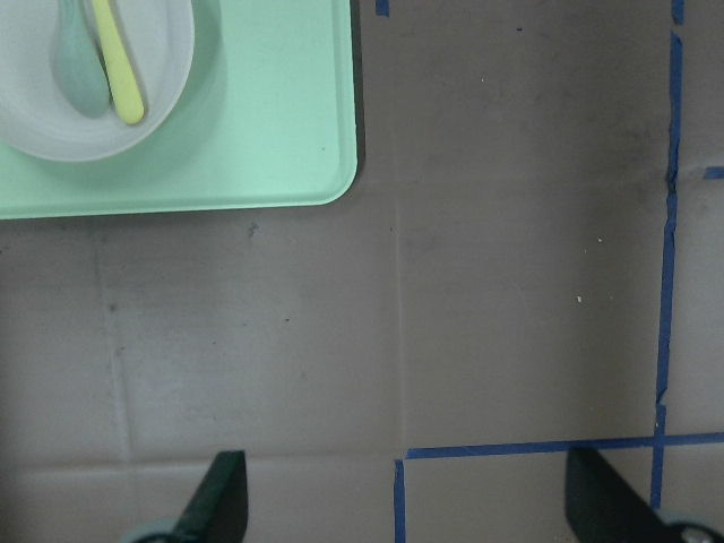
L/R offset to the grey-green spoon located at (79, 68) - 23.9 cm to the left.
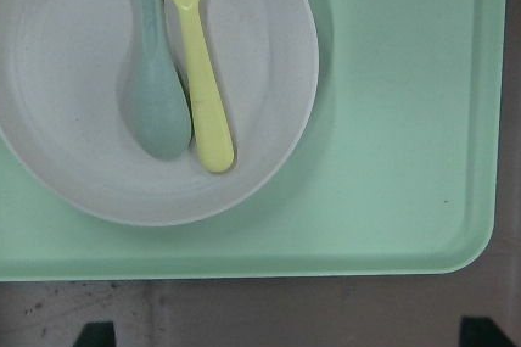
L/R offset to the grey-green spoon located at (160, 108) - 6.5 cm to the left.
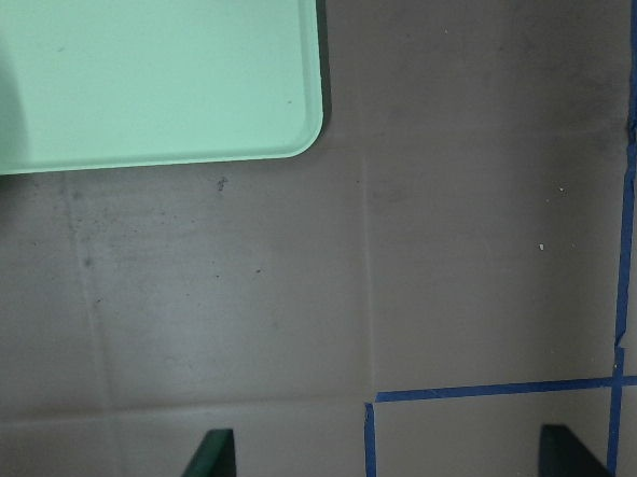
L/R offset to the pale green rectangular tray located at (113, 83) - 20.5 cm to the left.
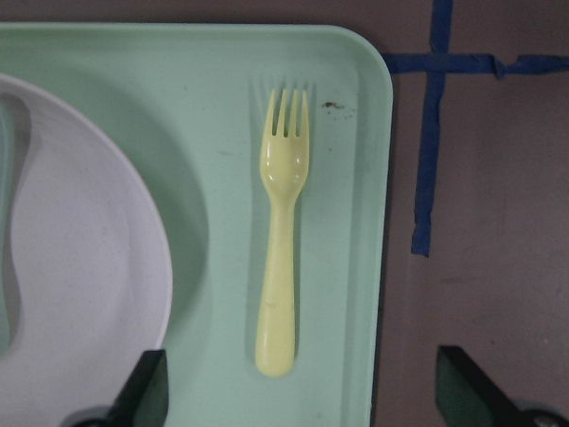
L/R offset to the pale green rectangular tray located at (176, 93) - 5.9 cm to the left.
